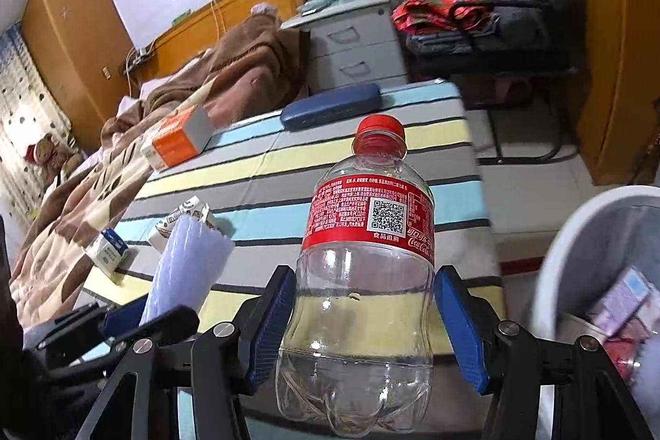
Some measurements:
Quick one: is the plastic bottle seen at (363,303) under 3 inches wide?
Answer:
Yes.
Of the two, the table seen at (457,172) and the plastic bottle seen at (363,303), which one is farther back?
Answer:
The table.
